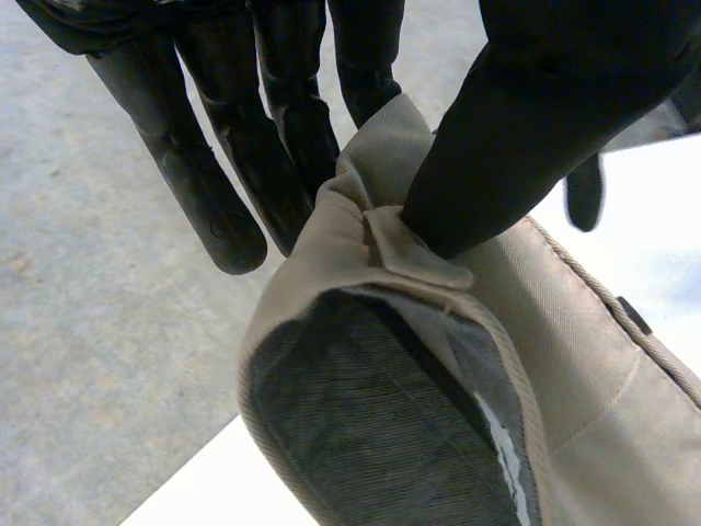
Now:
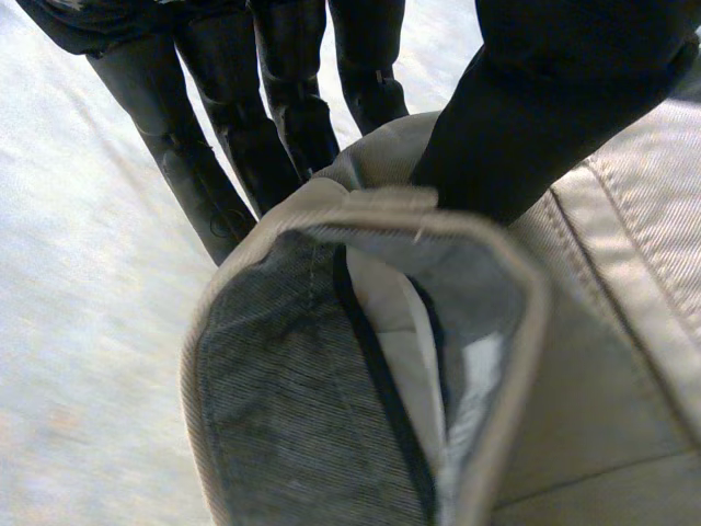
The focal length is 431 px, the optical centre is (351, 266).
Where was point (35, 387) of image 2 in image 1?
out of view
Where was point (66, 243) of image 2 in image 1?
out of view
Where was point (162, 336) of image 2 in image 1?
[108, 191]
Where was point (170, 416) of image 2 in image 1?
[124, 261]
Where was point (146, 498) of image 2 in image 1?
[112, 325]
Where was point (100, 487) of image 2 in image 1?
[70, 317]
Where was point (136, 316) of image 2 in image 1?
[78, 170]
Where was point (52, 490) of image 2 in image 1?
[27, 319]
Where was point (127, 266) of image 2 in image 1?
[61, 119]
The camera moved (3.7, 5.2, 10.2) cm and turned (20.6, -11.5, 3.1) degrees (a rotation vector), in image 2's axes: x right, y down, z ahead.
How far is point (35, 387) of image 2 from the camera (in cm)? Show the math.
Match in image 1: out of view, so can't triangulate
Depth by eye ≈ 55.9 cm
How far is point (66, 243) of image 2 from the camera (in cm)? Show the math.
Match in image 1: out of view, so can't triangulate
Depth by eye ≈ 62.7 cm
